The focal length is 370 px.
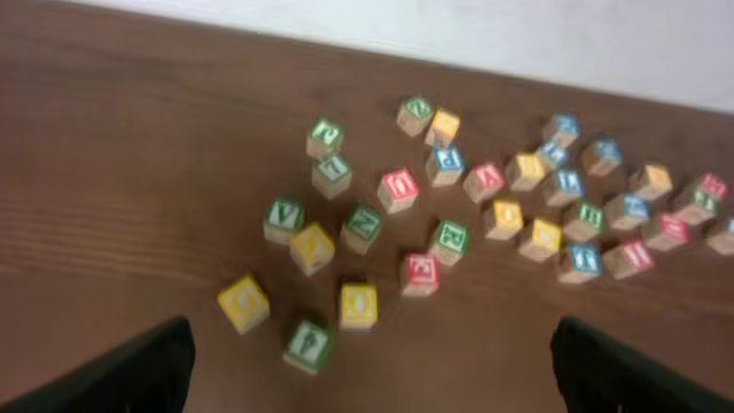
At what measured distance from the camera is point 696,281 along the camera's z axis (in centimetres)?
43.6

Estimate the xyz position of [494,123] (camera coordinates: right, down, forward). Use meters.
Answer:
(0.168, -0.113, 0.501)

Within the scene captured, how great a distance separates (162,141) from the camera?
39.2cm

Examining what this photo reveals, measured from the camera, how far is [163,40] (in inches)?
18.22

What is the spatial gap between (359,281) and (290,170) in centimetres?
14.2

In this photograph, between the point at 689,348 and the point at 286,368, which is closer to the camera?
the point at 286,368

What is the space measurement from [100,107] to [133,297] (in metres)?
0.222

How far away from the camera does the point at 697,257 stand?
45.4 cm

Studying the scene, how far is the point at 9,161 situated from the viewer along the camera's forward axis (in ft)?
1.152

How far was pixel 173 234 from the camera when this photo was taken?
0.347 metres

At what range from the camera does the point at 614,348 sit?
0.074m

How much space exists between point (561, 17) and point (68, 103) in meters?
0.594

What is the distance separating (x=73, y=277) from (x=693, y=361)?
600mm

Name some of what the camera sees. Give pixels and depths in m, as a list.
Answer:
- green cube (309, 343): 0.296 m

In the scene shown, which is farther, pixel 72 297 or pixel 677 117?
pixel 677 117

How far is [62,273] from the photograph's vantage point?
1.026ft

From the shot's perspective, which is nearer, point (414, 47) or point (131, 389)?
point (131, 389)

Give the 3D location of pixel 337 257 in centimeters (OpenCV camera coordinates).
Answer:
(-3.1, 5.0, 36.7)
